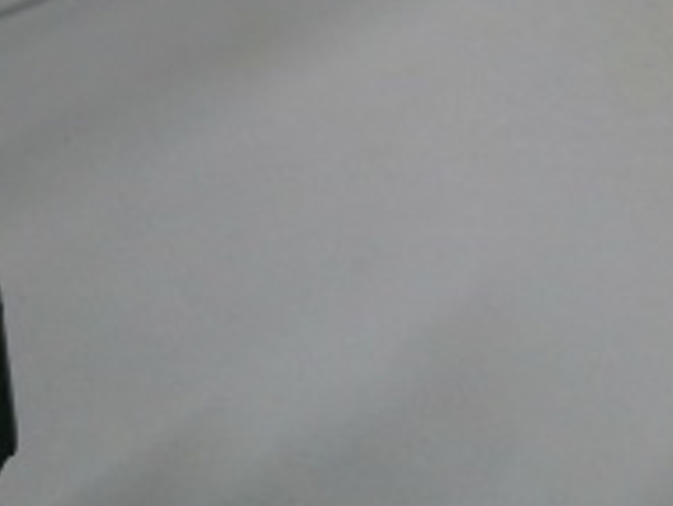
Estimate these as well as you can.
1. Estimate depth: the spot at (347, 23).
Around 203 millimetres.
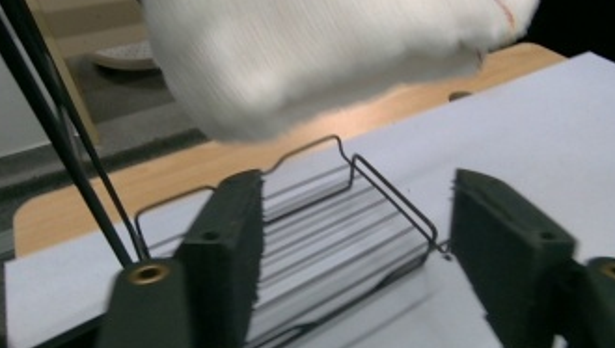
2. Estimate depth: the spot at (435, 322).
Around 300 millimetres.
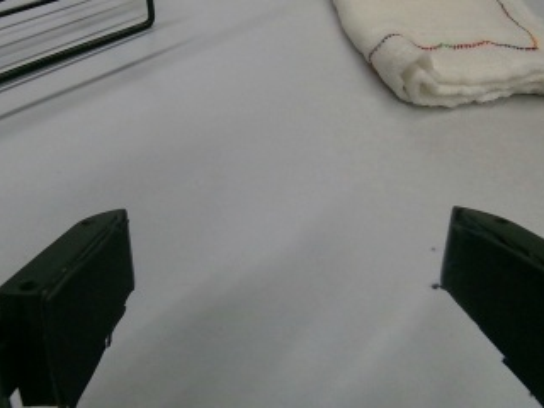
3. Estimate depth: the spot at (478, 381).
Around 129 millimetres.
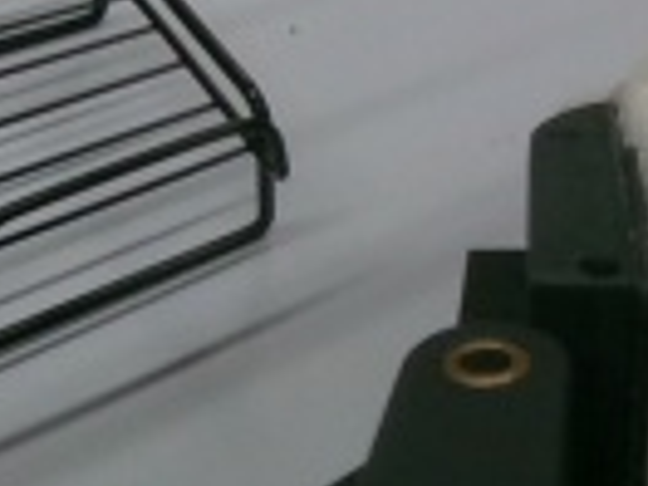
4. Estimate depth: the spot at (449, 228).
Around 285 millimetres.
